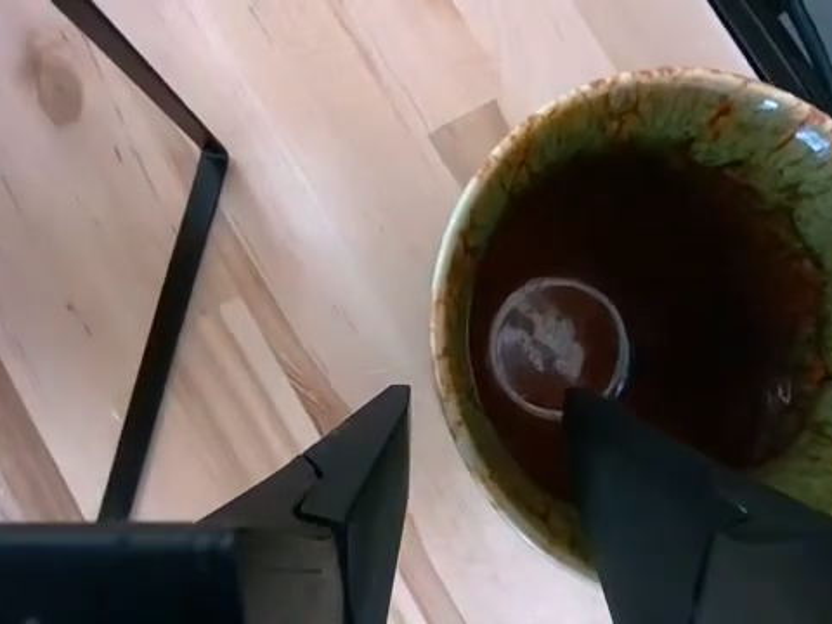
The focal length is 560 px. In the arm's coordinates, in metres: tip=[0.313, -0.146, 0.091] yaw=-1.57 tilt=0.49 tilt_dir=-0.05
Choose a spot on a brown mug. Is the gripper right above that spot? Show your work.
Brown mug: at (702, 278)
Going straight down, the gripper lands at: (465, 405)
Gap right in the picture ≈ 0.061 m
Gap up in the picture ≈ 0.036 m
Picture right, in the arm's axes = (cos(yaw), sin(yaw)) = (cos(-1.57), sin(-1.57)) = (0.001, -1.000)
Picture up, in the arm's axes = (-sin(yaw), cos(yaw)) = (1.000, 0.001)
Move = gap right * picture right + gap up * picture up = 0.061 * (0.001, -1.000) + 0.036 * (1.000, 0.001) = (0.036, -0.061) m
Goal = tip + move = (0.313, -0.146) + (0.036, -0.061) = (0.349, -0.207) m
Distance to move = sqrt(0.036^2 + (-0.061)^2) = 0.071 m
Lined up (within 0.02 m)? 0.071 >= 0.02, so no
